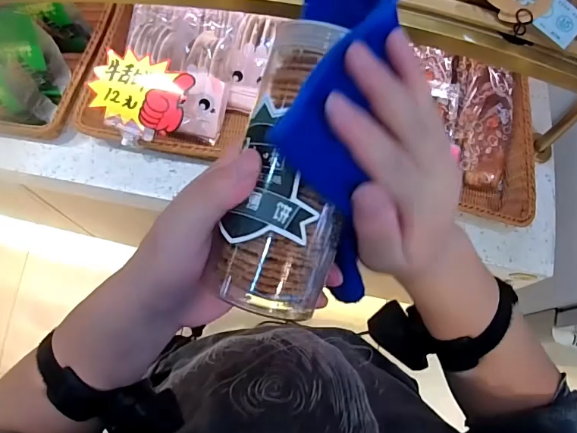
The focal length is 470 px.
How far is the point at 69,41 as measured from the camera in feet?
2.668

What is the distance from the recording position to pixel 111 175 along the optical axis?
31.64 inches

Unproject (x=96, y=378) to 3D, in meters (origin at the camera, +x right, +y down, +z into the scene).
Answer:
(-0.121, 0.104, 0.267)

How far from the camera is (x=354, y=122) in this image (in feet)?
0.662

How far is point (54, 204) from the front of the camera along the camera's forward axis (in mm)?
1025

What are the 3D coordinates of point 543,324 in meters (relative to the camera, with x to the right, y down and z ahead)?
(0.666, 0.269, 1.056)

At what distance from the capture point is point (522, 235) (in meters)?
0.774

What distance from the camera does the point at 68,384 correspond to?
26.3 cm

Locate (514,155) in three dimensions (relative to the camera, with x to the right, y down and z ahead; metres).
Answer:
(0.408, -0.109, 0.765)

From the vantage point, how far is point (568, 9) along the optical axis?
0.392m

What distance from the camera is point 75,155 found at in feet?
2.658

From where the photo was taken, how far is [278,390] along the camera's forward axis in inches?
13.24
